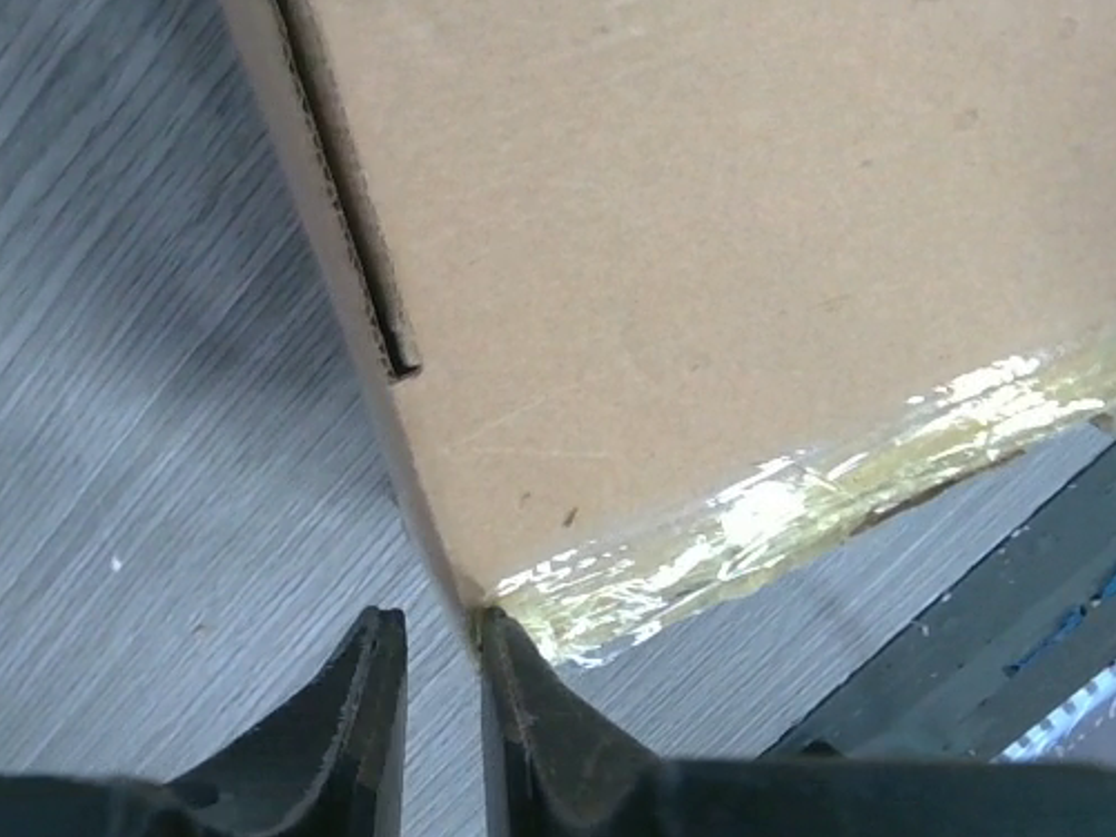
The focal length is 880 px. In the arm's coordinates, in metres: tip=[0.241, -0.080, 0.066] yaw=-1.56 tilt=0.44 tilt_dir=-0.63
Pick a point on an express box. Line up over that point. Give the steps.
Express box: at (747, 230)
Going straight down, the gripper lands at: (371, 476)
Offset right in the picture: about 0.041 m
Offset up in the picture: about 0.066 m
Picture right, in the arm's axes = (cos(yaw), sin(yaw)) = (cos(-1.56), sin(-1.56)) = (0.011, -1.000)
Picture up, in the arm's axes = (-sin(yaw), cos(yaw)) = (1.000, 0.011)
Move = offset right * picture right + offset up * picture up = 0.041 * (0.011, -1.000) + 0.066 * (1.000, 0.011) = (0.066, -0.040) m
New position = tip + move = (0.241, -0.080) + (0.066, -0.040) = (0.307, -0.120) m
Distance to move = sqrt(0.066^2 + (-0.040)^2) = 0.077 m
Lined up before moving (within 0.02 m)? 0.077 >= 0.02, so no
